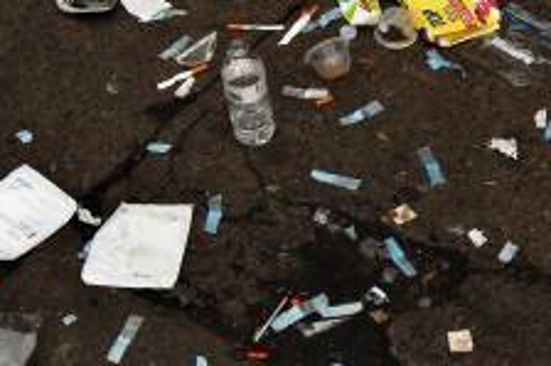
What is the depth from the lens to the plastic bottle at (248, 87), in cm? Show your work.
Opposite edges: (236, 39), (258, 147)
Physical span across the line of sight: about 34.7 cm
Span in pixels = sqrt((258 - 236)^2 + (147 - 39)^2) = 110 px
Focal length: about 1090 px
Distance from the camera = focal length * physical span / span in pixels = 1090 * 34.7 / 110 = 343.8 cm
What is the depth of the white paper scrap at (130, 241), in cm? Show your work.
Opposite edges: (85, 247), (187, 247)
Physical span across the line of sight: about 29.5 cm
Span in pixels = 187 - 85 = 102 px
Distance from the camera = focal length * physical span / span in pixels = 1090 * 29.5 / 102 = 315.2 cm
